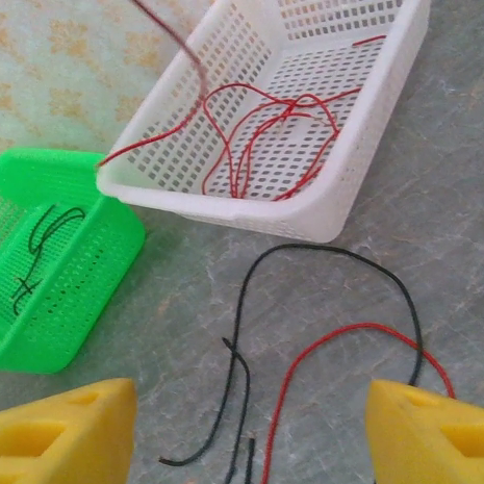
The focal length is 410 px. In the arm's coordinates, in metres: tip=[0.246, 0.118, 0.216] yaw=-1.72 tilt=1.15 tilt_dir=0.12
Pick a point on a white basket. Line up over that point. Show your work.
White basket: at (226, 208)
Going straight down, the gripper lands at: (430, 481)
Error right in the image ≈ -0.077 m
Error up in the image ≈ 0.162 m
Image right, in the arm's axes = (cos(yaw), sin(yaw)) = (cos(-1.72), sin(-1.72)) = (-0.149, -0.989)
Image up, in the arm's axes = (-sin(yaw), cos(yaw)) = (0.989, -0.149)
Move = error right × image right + error up × image up = -0.077 × (-0.149, -0.989) + 0.162 × (0.989, -0.149) = (0.172, 0.052) m
New position = tip + move = (0.246, 0.118) + (0.172, 0.052) = (0.418, 0.170) m
Length of the move = √(0.172² + 0.052²) = 0.180 m
Lined up before moving (within 0.02 m)? 0.180 ≥ 0.02, so no
